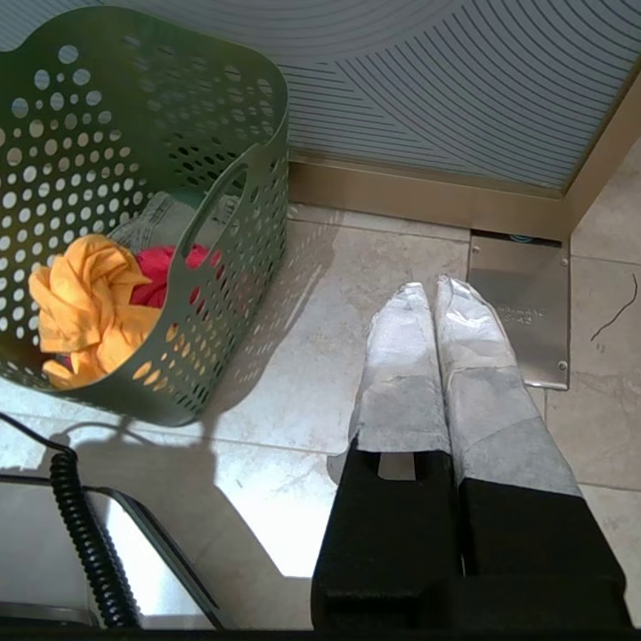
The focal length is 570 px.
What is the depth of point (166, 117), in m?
0.740
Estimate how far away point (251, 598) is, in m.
0.688
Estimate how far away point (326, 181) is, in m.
0.842
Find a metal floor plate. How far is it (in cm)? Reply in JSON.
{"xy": [518, 270], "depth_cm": 87.8}
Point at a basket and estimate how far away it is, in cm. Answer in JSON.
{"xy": [138, 109], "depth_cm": 73.0}
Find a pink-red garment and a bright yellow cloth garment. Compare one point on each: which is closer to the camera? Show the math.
Pink-red garment: pixel (154, 259), depth ≈ 72.5 cm
Bright yellow cloth garment: pixel (94, 328), depth ≈ 63.9 cm
Comparison: 63.9 < 72.5
Answer: bright yellow cloth garment
